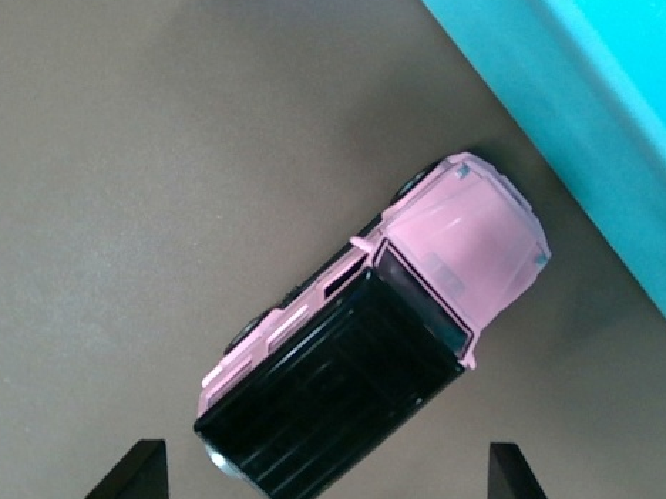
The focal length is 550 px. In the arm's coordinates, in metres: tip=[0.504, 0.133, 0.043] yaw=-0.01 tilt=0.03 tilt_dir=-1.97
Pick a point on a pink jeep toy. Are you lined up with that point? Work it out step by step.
Pink jeep toy: at (380, 336)
Going straight down, the gripper lands at: (333, 448)
Offset right in the picture ≈ 0.015 m
Offset up in the picture ≈ 0.035 m
Picture right, in the arm's axes = (cos(yaw), sin(yaw)) = (cos(-0.01), sin(-0.01)) = (1.000, -0.010)
Picture up, in the arm's axes = (-sin(yaw), cos(yaw)) = (0.010, 1.000)
Move = offset right * picture right + offset up * picture up = 0.015 * (1.000, -0.010) + 0.035 * (0.010, 1.000) = (0.015, 0.035) m
Goal = tip + move = (0.504, 0.133) + (0.015, 0.035) = (0.519, 0.168) m
Length of the move = sqrt(0.015^2 + 0.035^2) = 0.038 m
Lined up (within 0.02 m)? 0.038 >= 0.02, so no
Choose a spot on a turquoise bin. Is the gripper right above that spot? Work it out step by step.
Turquoise bin: at (651, 81)
Going straight down, the gripper lands at: (333, 448)
Offset right in the picture ≈ 0.111 m
Offset up in the picture ≈ 0.114 m
Picture right, in the arm's axes = (cos(yaw), sin(yaw)) = (cos(-0.01), sin(-0.01)) = (1.000, -0.010)
Picture up, in the arm's axes = (-sin(yaw), cos(yaw)) = (0.010, 1.000)
Move = offset right * picture right + offset up * picture up = 0.111 * (1.000, -0.010) + 0.114 * (0.010, 1.000) = (0.112, 0.113) m
Goal = tip + move = (0.504, 0.133) + (0.112, 0.113) = (0.616, 0.246) m
Length of the move = sqrt(0.112^2 + 0.113^2) = 0.159 m
Lined up (within 0.02 m)? 0.159 >= 0.02, so no
